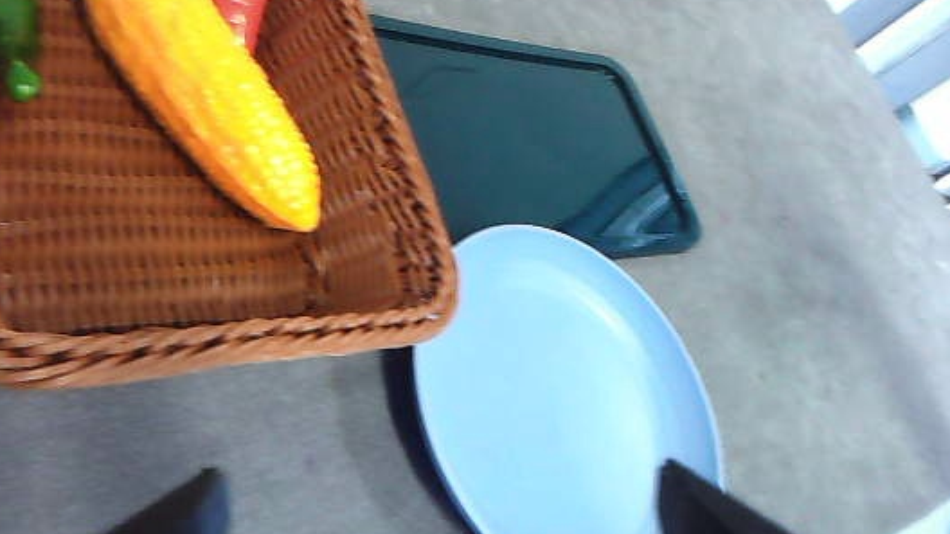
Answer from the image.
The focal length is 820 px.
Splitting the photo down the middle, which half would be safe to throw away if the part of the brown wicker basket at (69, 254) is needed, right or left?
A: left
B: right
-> B
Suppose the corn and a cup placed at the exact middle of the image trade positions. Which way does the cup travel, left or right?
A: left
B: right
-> A
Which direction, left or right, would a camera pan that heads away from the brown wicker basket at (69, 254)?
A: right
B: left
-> A
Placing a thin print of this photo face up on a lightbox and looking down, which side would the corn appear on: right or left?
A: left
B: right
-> A
